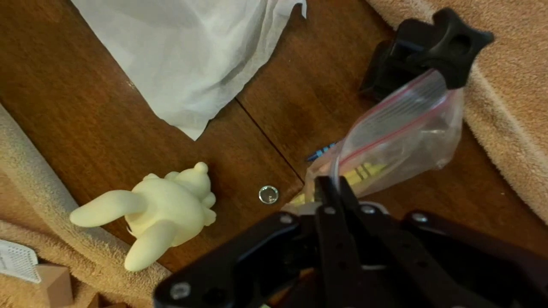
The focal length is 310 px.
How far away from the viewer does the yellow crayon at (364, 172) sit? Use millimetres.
I'd say 174 millimetres.
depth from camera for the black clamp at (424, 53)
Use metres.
0.170 metres or so.
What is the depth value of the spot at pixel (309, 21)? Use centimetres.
Close to 27.8 centimetres.
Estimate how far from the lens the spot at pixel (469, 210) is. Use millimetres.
Depth: 293 millimetres.
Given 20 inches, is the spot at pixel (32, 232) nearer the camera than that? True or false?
true
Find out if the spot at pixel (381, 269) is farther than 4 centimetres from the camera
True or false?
true
